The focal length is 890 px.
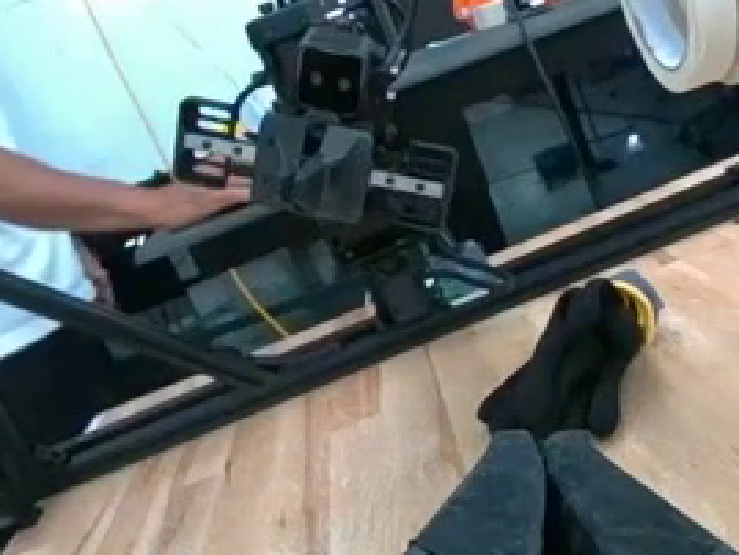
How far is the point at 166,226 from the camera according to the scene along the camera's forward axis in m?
1.126

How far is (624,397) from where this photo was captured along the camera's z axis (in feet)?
1.717

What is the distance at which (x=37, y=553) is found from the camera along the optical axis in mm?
670

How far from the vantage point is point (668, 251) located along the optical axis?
28.80 inches

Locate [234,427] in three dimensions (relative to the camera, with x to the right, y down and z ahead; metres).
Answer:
(-0.111, 0.127, 0.760)

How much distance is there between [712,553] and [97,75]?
323.6 centimetres

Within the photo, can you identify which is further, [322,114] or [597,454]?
[322,114]

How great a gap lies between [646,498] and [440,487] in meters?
0.447

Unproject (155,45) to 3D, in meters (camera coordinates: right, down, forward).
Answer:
(-0.698, -0.766, 3.066)

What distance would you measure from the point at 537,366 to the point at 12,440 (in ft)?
1.582

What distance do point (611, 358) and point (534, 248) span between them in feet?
1.202

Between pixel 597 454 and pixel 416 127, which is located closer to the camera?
pixel 597 454

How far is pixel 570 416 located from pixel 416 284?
28.9 centimetres

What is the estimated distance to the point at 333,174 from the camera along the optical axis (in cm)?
56.5

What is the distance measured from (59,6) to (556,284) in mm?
2726

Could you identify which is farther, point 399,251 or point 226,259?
point 226,259

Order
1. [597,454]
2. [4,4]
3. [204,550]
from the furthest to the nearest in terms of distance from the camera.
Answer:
[4,4] → [204,550] → [597,454]

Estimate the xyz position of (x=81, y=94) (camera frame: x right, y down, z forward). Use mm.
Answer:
(-951, -607, 3108)

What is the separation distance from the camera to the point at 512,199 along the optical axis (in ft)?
3.918

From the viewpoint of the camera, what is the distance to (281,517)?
0.562 meters

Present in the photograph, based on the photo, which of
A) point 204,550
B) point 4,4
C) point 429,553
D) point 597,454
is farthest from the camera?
point 4,4

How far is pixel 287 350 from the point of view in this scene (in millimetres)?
871

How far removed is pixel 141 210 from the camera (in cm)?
110.1
